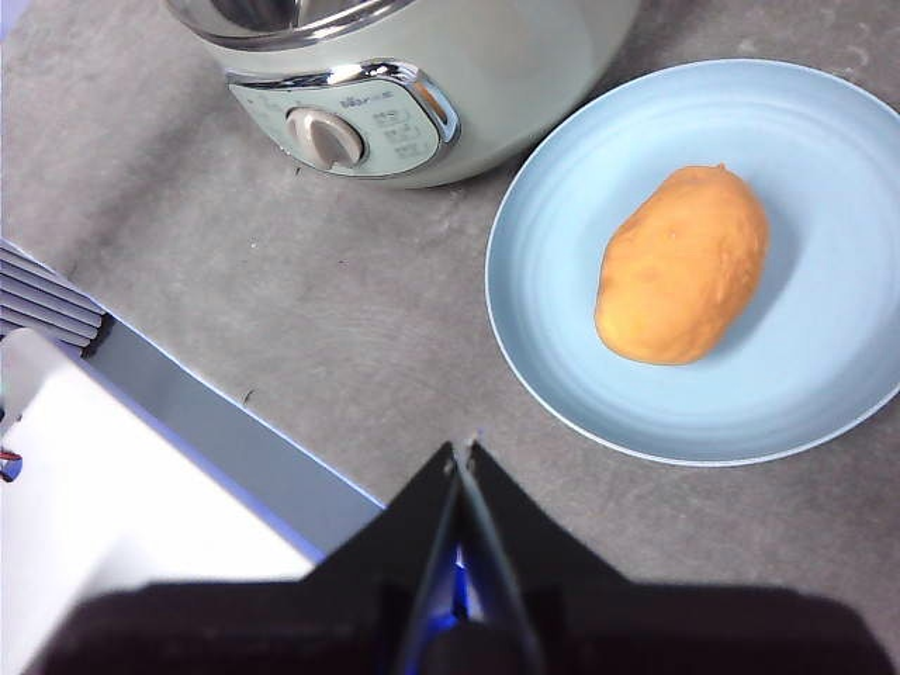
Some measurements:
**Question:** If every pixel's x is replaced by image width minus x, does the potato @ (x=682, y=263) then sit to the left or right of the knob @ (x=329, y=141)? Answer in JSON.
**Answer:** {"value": "left"}

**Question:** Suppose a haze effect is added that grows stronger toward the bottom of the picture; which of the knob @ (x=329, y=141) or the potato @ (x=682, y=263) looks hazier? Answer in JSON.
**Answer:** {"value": "the potato"}

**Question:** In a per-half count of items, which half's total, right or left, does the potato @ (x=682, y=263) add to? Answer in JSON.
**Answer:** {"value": "right"}

